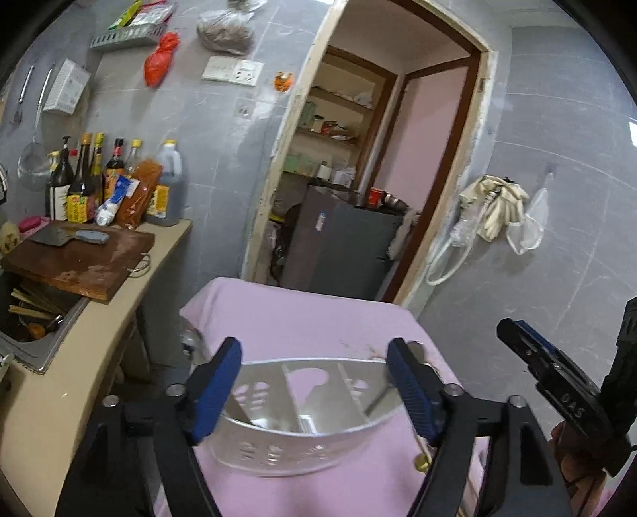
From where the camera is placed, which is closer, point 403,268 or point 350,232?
point 403,268

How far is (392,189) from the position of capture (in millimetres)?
1614

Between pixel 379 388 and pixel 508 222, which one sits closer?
pixel 379 388

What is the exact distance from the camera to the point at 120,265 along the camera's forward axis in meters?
0.350

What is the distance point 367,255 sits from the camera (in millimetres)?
1375

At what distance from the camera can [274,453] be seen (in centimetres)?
15.9

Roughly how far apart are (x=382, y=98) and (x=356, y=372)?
2.220 metres

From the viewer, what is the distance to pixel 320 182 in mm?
1925

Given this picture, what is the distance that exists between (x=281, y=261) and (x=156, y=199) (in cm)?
131.8

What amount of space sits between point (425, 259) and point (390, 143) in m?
1.219

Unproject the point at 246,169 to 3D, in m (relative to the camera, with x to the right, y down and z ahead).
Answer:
(-0.212, -0.332, 0.684)

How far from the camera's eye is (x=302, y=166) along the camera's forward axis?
1.892m

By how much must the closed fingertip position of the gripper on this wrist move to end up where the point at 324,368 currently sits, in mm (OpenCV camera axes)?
(9, 53, 93)

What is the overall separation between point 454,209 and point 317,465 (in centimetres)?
103.9

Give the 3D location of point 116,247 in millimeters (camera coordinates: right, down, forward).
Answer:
(-421, -64, 392)

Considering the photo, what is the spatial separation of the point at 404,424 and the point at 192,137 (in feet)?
2.830

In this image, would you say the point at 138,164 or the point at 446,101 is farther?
the point at 446,101

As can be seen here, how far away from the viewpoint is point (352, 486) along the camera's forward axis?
0.202 m

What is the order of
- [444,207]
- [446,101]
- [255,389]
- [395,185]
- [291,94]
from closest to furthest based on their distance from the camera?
[255,389]
[291,94]
[444,207]
[446,101]
[395,185]

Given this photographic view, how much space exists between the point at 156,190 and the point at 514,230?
1.134 m

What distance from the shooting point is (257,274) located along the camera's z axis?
6.086 ft

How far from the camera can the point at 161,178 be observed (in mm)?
544

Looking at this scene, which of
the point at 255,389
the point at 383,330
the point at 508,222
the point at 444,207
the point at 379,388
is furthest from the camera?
the point at 444,207

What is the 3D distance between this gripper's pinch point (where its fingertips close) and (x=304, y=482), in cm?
20.1

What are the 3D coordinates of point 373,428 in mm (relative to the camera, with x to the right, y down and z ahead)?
(50, 129, 176)

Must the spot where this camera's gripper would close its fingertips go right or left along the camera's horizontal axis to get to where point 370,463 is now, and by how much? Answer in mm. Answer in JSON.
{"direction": "right", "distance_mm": 69}

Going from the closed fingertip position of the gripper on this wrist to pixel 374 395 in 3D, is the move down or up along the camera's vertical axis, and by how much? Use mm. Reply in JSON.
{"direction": "down", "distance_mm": 95}
